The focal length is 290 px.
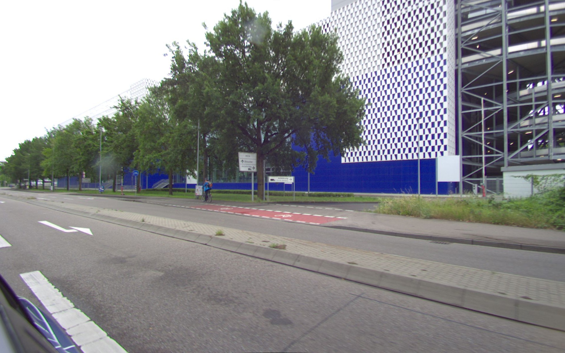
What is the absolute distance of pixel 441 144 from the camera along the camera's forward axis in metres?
37.2

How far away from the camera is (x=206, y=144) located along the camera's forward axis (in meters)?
32.7

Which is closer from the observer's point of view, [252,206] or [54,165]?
[252,206]

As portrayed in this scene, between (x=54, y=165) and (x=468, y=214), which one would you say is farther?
(x=54, y=165)

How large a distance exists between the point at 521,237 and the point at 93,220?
14599 millimetres

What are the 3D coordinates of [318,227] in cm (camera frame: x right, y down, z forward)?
(156, 196, 1140)

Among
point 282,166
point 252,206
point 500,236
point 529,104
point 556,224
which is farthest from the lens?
point 529,104

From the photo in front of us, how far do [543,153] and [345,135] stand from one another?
31656 millimetres

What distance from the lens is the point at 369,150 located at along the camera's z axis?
142ft

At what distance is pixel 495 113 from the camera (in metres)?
42.6

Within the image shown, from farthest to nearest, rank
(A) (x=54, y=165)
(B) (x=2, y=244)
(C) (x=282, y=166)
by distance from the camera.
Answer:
(A) (x=54, y=165) > (C) (x=282, y=166) > (B) (x=2, y=244)

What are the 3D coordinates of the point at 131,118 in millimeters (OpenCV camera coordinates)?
(-23079, -8690, 46050)

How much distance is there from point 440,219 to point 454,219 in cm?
51

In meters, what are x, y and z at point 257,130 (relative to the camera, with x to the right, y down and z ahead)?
(-1.73, -3.71, 24.70)

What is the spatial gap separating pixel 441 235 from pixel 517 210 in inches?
200

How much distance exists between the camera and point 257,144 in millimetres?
24841

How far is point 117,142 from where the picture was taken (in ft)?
167

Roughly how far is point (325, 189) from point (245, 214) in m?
33.5

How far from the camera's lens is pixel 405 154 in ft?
131

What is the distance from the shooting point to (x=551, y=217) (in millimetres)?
9780

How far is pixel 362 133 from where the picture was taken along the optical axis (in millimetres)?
22737

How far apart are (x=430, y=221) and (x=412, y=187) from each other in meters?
30.0

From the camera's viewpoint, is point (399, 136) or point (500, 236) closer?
point (500, 236)
